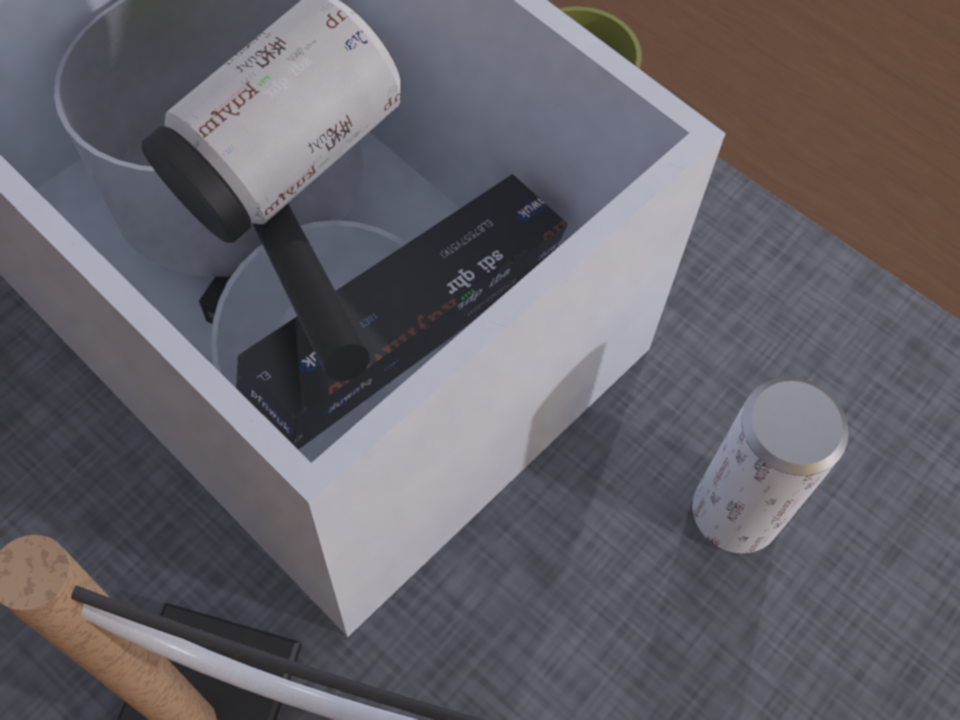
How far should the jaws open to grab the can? Around 5.0 centimeters.
